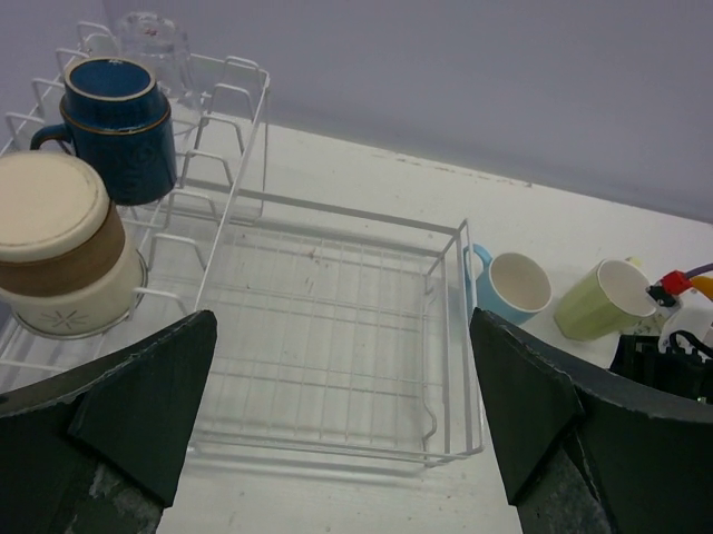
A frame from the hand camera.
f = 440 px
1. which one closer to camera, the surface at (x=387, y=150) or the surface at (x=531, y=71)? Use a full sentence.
Out of the surface at (x=387, y=150) and the surface at (x=531, y=71), closest to the camera is the surface at (x=531, y=71).
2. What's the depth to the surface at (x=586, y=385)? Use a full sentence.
The picture puts the surface at (x=586, y=385) at a depth of 7.7cm.
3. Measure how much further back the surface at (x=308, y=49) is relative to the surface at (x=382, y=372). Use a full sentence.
Taking the surface at (x=382, y=372) as the reference, the surface at (x=308, y=49) is farther away by 9.7cm.
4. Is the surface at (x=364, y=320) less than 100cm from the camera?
yep
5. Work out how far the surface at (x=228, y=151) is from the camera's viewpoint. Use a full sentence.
Relative to the camera, the surface at (x=228, y=151) sits at a depth of 64.8cm.
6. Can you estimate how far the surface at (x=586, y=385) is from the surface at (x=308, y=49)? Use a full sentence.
Measured point to point, the surface at (x=308, y=49) and the surface at (x=586, y=385) are 65.6cm apart.
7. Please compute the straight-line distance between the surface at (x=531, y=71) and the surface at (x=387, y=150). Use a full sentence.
The actual distance between the surface at (x=531, y=71) and the surface at (x=387, y=150) is close to 24.6cm.
